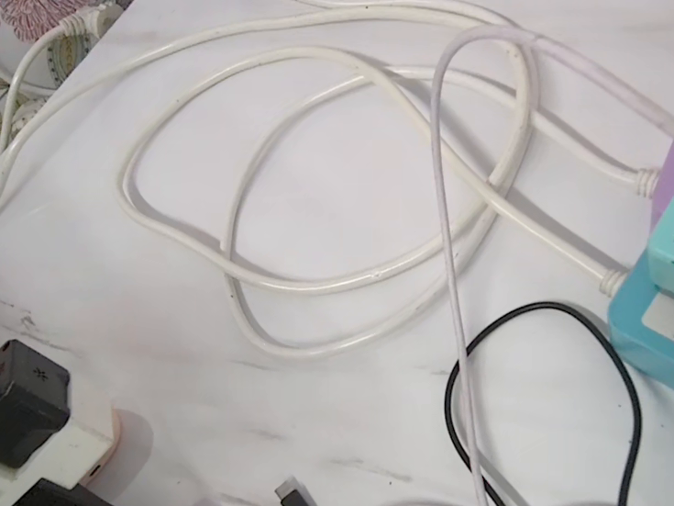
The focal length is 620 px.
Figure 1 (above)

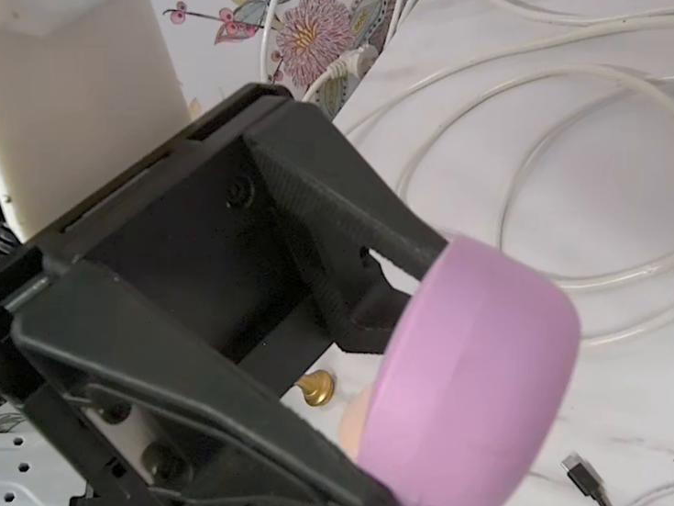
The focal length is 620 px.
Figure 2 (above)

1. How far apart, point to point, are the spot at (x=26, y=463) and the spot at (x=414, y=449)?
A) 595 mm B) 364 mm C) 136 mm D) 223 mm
B)
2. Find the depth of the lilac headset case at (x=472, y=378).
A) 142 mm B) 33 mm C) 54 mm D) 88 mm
D)
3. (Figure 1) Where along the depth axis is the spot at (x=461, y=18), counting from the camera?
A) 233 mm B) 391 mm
B)
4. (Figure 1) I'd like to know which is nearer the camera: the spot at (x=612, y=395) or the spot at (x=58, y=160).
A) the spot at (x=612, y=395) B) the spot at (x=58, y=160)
A)
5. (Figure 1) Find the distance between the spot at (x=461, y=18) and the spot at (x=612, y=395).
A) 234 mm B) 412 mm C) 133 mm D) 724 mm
A)
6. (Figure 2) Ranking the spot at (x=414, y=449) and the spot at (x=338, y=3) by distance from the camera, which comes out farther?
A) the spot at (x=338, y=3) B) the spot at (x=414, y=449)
A)
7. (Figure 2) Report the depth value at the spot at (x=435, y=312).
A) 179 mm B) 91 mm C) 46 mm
B)
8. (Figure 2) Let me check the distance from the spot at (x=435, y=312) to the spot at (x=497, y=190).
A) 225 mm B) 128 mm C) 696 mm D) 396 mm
D)
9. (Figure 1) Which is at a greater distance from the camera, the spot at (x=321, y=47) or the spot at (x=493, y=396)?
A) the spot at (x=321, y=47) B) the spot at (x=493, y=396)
A)
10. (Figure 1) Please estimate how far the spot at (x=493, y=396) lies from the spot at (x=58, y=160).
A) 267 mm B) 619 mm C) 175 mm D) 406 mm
D)
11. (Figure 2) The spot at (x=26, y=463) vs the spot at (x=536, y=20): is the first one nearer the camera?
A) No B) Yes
B)
